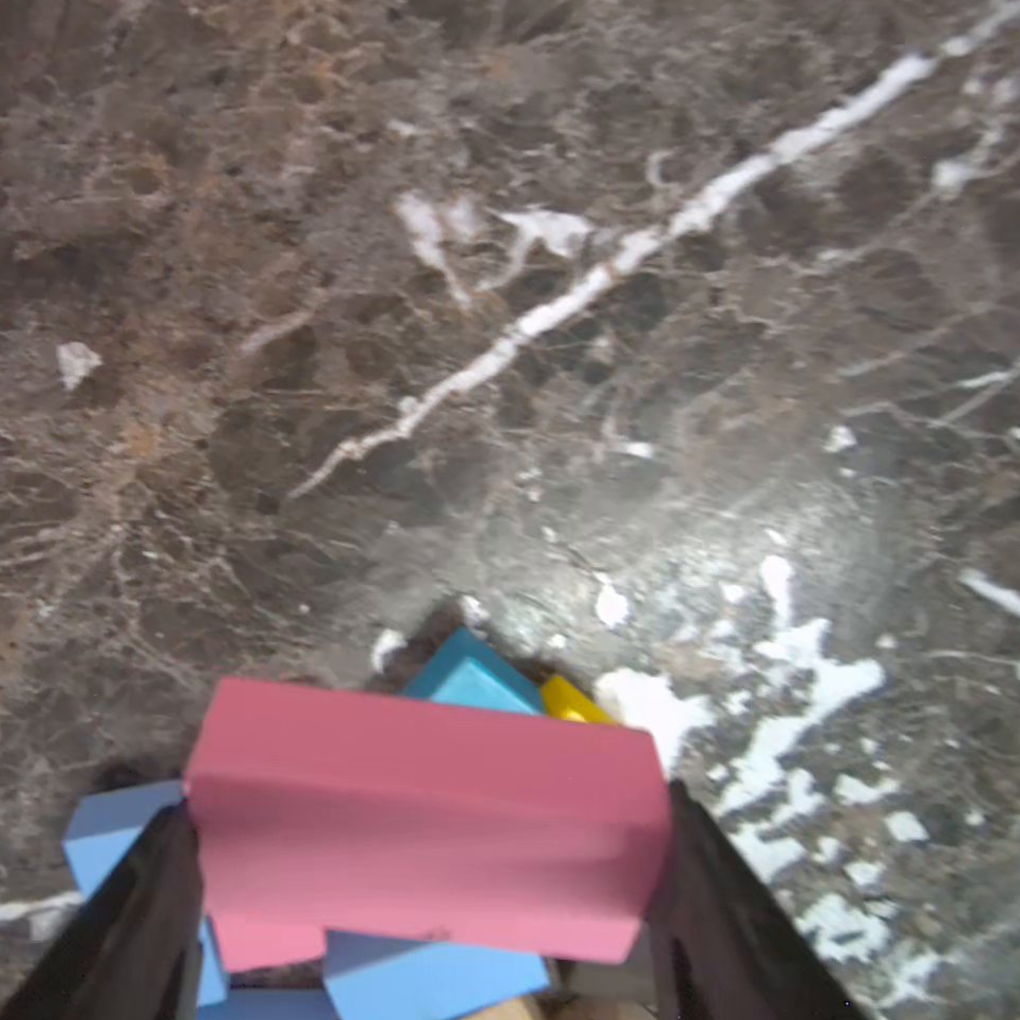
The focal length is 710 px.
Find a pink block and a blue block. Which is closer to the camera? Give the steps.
Pink block: at (396, 817), depth: about 9.0 cm
Blue block: at (402, 988), depth: about 20.5 cm
Depths: 9.0 < 20.5
Closer to the camera: pink block
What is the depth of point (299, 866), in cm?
9.2
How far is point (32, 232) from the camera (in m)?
0.155
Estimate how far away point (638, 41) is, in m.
0.154
